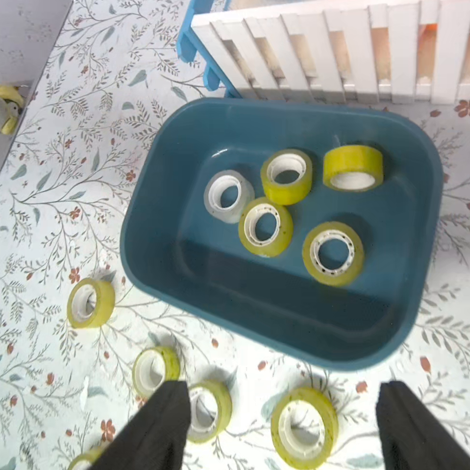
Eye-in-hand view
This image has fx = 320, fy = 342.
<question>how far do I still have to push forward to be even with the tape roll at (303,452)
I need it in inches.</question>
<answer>Estimated 3.0 inches.</answer>
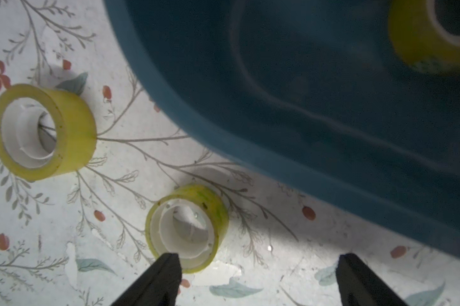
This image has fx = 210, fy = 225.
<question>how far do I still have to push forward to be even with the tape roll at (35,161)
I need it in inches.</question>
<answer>Estimated 1.6 inches.</answer>
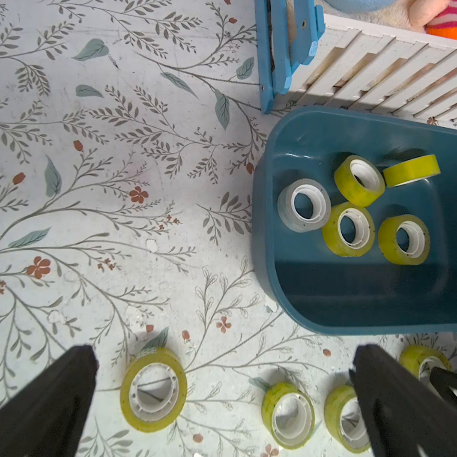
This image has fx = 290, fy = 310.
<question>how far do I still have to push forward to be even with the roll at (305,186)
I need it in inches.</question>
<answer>Estimated 7.4 inches.</answer>
